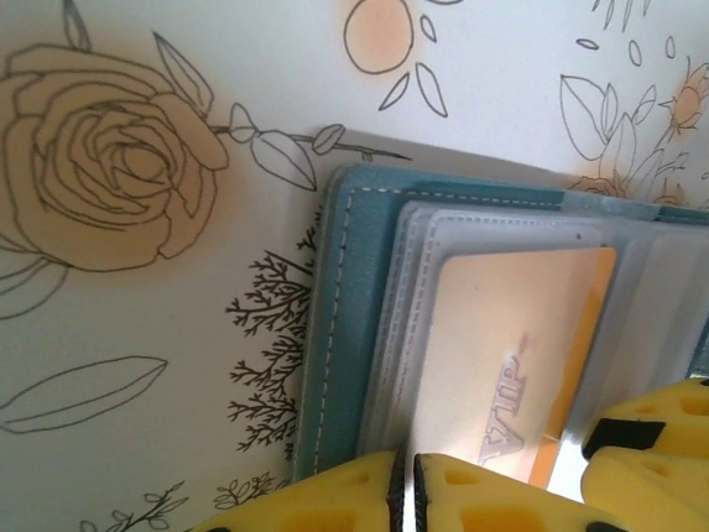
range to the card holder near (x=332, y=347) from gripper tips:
3.3 centimeters
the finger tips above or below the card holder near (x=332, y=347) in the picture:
below
